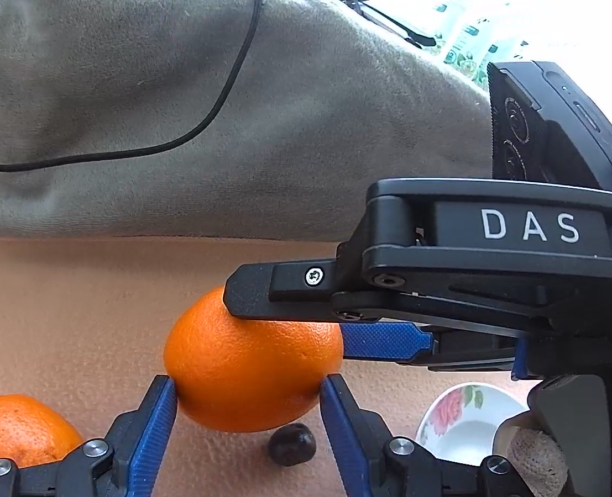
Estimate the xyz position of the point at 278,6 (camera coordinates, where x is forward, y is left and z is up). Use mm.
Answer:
(161, 8, 141)

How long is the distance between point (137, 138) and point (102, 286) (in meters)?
0.098

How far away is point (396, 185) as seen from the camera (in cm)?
6.7

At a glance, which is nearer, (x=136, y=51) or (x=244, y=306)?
(x=244, y=306)

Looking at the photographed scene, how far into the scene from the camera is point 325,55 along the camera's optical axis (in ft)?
0.595

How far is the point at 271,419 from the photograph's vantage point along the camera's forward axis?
4.56 inches

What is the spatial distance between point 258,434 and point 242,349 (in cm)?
8.8

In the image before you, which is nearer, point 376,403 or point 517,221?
point 517,221

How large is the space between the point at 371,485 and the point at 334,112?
19.2 centimetres

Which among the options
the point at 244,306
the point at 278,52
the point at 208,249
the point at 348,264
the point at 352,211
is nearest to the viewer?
the point at 348,264

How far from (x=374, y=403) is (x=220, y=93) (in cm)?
21.1

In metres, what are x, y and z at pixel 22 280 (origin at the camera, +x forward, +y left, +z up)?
(0.166, 0.183, -0.015)

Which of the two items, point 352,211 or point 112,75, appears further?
point 352,211

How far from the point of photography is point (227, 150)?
190 mm

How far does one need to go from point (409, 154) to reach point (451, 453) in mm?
217

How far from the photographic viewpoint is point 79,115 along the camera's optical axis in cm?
14.9

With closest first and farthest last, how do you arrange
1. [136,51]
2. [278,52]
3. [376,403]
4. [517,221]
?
[517,221]
[136,51]
[278,52]
[376,403]

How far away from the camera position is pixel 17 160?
0.147 meters

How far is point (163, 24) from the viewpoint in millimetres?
139

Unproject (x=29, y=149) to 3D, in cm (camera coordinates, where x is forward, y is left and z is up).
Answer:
(14.6, 15.7, 6.6)

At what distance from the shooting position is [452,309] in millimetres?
77

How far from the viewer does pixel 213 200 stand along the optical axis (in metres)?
0.206

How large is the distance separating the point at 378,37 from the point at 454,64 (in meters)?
0.312
